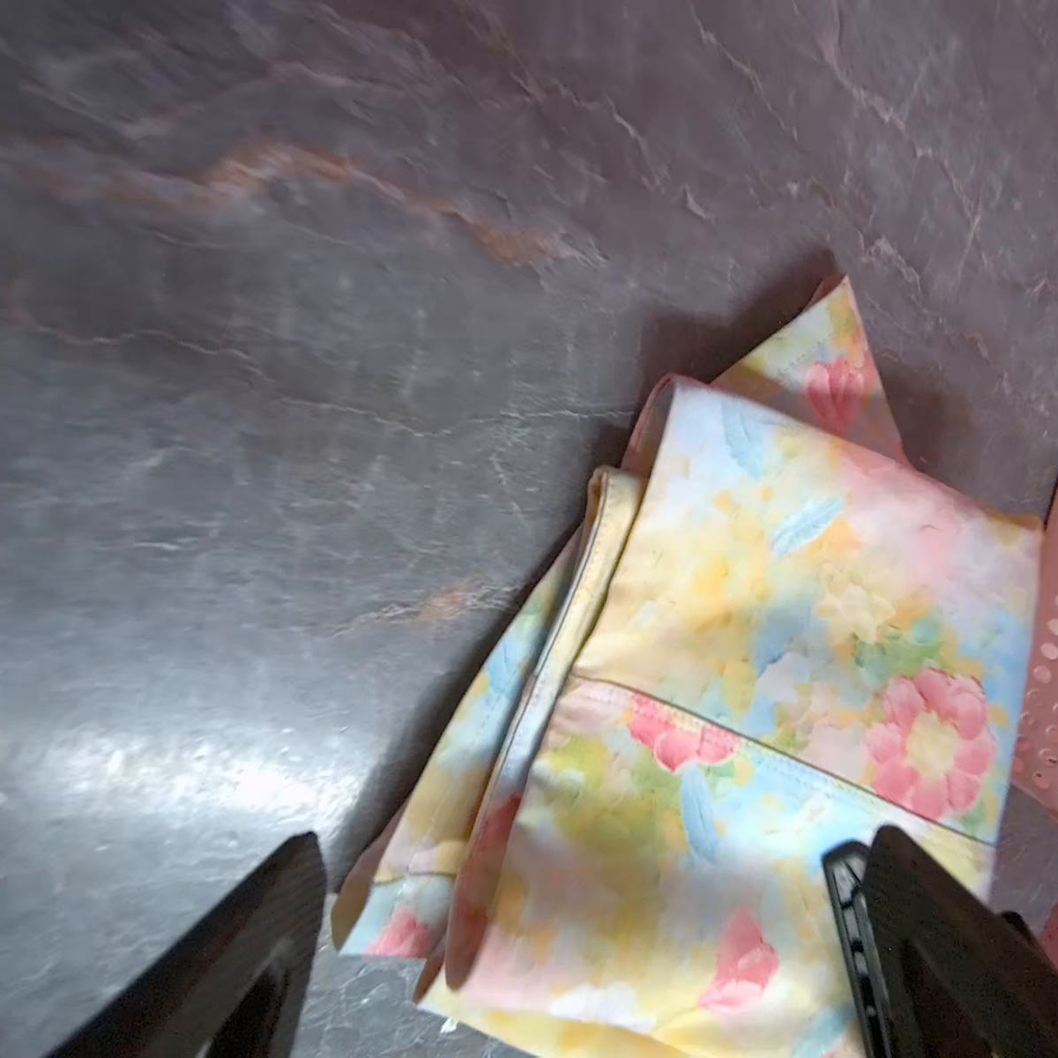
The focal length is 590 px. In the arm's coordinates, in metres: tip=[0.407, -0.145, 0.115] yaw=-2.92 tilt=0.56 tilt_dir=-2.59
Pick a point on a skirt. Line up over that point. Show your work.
Skirt: at (761, 640)
Going straight down, the gripper lands at: (421, 612)
Error right in the picture ≈ 0.100 m
Error up in the picture ≈ -0.016 m
Picture right, in the arm's axes = (cos(yaw), sin(yaw)) = (cos(-2.92), sin(-2.92)) = (-0.976, -0.220)
Picture up, in the arm's axes = (-sin(yaw), cos(yaw)) = (0.220, -0.976)
Move = error right × picture right + error up × picture up = 0.100 × (-0.976, -0.220) + (-0.016) × (0.220, -0.976) = (-0.101, -0.006) m
Goal = tip + move = (0.407, -0.145) + (-0.101, -0.006) = (0.306, -0.151) m
Distance to move = √((-0.101)² + (-0.006)²) = 0.101 m
Lined up already (within 0.02 m)? 0.101 ≥ 0.02, so no
